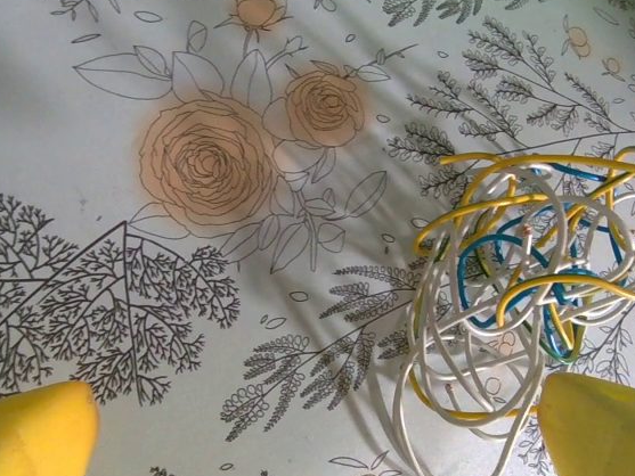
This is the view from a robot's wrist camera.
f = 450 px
Between the point at (x=613, y=413) and the point at (x=198, y=243), the nearer to the camera turns out to be the point at (x=613, y=413).
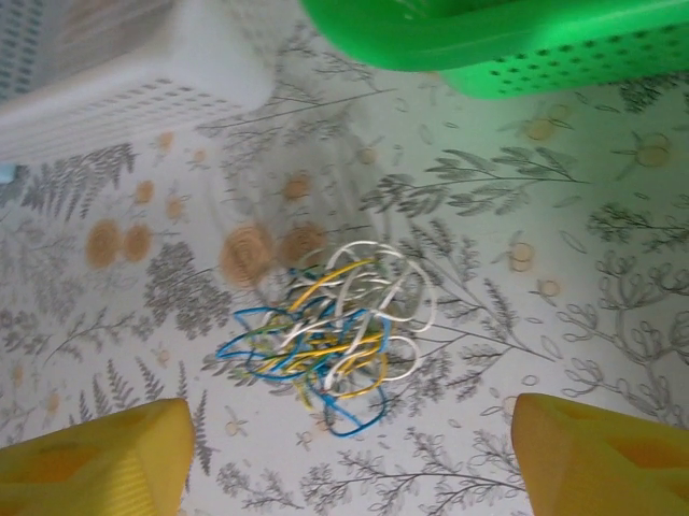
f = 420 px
Between the point at (x=192, y=69) and the point at (x=184, y=262), the nearer to the camera turns out to be the point at (x=192, y=69).
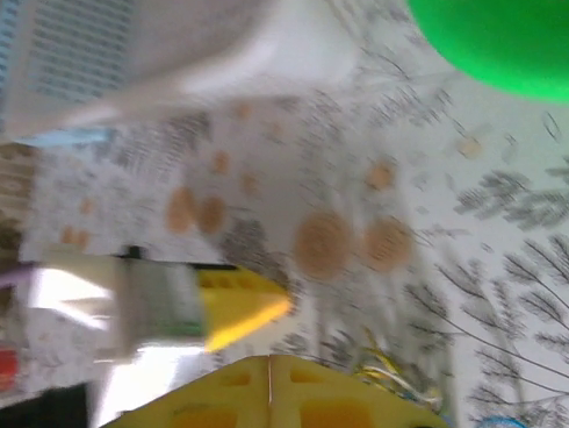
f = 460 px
Between the point at (x=179, y=91) and the point at (x=340, y=379), the nearer to the camera turns out to be the point at (x=340, y=379).
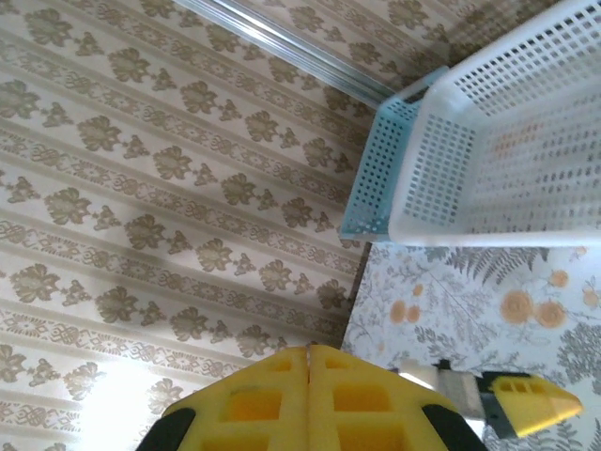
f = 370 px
Between the point at (x=432, y=244) and the point at (x=358, y=31), the nearer to the camera turns out to be the point at (x=432, y=244).
